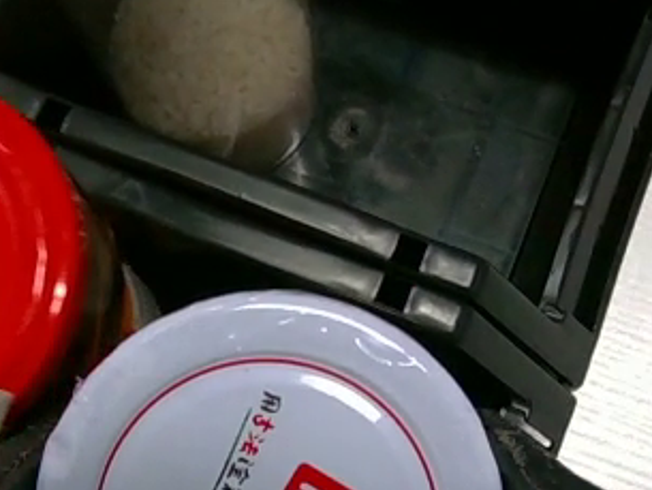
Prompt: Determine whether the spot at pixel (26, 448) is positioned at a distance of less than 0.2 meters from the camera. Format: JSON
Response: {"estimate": true}

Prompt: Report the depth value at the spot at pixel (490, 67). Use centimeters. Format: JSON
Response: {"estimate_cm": 28.7}

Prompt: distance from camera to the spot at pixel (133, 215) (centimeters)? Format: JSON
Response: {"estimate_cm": 19.5}

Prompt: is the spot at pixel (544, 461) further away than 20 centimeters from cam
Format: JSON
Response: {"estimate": false}

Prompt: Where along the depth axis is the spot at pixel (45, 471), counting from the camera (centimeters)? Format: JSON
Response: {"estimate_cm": 10.5}

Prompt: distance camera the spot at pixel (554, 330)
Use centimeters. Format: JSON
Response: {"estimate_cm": 21.2}

